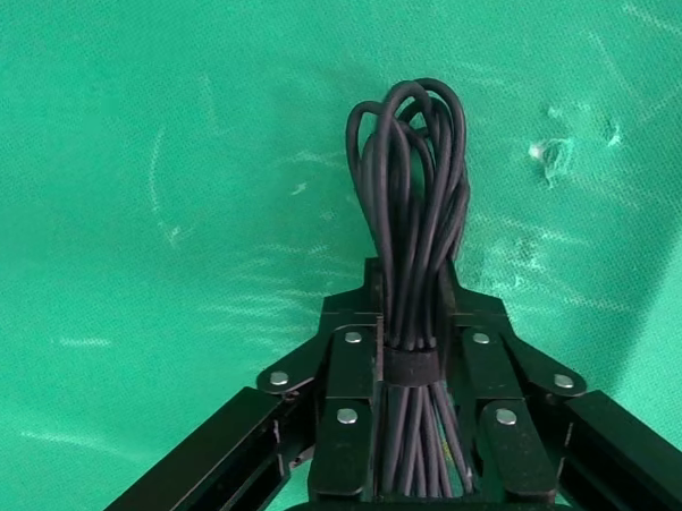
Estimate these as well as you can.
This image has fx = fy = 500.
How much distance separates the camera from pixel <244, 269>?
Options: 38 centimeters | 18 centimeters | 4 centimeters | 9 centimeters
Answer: 18 centimeters
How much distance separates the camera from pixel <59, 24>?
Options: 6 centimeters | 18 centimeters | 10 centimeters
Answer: 18 centimeters
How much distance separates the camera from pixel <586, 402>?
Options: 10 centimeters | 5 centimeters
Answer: 10 centimeters
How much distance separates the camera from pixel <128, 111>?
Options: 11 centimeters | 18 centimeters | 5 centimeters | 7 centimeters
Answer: 18 centimeters
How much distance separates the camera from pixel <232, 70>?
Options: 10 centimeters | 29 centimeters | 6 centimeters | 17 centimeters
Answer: 17 centimeters
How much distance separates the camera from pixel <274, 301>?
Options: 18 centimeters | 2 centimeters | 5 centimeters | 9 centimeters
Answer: 18 centimeters
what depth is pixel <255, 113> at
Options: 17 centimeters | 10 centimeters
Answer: 17 centimeters
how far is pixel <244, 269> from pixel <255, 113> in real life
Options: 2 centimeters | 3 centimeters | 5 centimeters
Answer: 5 centimeters
